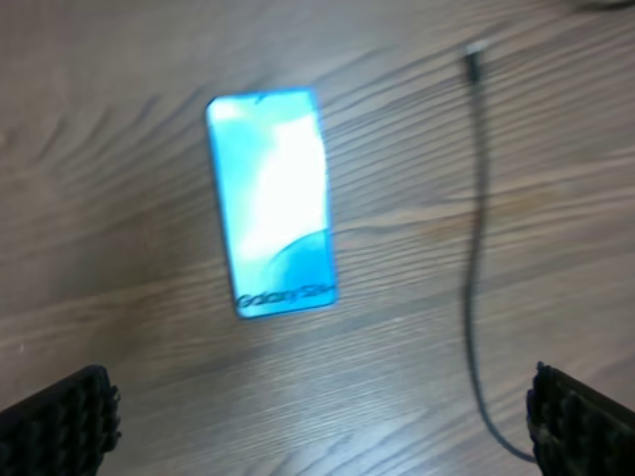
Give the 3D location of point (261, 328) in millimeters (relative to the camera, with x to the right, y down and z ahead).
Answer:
(-42, 68, 322)

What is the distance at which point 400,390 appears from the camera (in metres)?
0.345

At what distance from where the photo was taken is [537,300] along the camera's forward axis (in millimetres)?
357

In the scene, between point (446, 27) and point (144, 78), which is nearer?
point (144, 78)

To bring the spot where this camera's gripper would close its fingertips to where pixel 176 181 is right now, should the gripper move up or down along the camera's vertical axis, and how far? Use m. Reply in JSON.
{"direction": "up", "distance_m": 0.074}

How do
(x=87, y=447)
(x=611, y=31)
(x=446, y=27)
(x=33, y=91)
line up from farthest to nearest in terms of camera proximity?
(x=611, y=31) > (x=446, y=27) > (x=33, y=91) > (x=87, y=447)

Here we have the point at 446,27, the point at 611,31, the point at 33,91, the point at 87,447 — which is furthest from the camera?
the point at 611,31

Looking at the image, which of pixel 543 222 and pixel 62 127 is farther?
pixel 543 222

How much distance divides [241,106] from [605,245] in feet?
1.039

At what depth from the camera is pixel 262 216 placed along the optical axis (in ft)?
1.000

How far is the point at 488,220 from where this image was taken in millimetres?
343

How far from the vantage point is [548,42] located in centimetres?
33.6

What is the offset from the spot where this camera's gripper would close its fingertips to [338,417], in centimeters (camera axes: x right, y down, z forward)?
(1.8, 10.7, 24.3)

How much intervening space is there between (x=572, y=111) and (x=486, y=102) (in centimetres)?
7.5

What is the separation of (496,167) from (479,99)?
5.4 centimetres

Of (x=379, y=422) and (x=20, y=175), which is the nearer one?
(x=20, y=175)

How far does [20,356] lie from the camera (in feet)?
0.971

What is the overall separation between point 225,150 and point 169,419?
0.203 metres

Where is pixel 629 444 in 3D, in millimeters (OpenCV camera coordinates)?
(46, 30, 63)

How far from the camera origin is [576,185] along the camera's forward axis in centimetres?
35.2

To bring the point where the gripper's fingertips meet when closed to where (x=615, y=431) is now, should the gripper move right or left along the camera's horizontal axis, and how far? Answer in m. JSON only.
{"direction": "right", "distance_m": 0.048}

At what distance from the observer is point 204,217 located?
1.007 feet

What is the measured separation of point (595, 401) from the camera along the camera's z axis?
7.4 centimetres

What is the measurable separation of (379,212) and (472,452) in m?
0.220

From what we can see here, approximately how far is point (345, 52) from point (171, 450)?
0.322 metres

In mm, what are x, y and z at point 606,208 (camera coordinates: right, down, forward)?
(241, -25, 359)

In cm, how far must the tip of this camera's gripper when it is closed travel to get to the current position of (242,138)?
23.2
